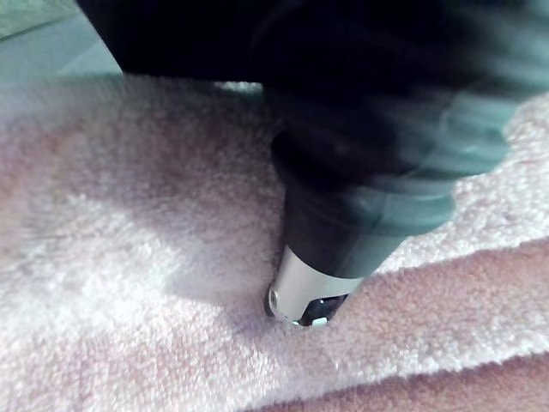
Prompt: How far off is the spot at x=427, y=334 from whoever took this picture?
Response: 8.6 centimeters.

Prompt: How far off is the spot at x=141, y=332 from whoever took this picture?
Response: 9.2 centimeters.

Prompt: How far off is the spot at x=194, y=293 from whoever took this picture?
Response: 9.3 centimeters.

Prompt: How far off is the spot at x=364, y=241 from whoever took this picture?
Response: 6.8 centimeters.

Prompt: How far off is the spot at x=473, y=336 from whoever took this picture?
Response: 8.4 centimeters.

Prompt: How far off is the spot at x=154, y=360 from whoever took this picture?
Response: 9.2 centimeters.

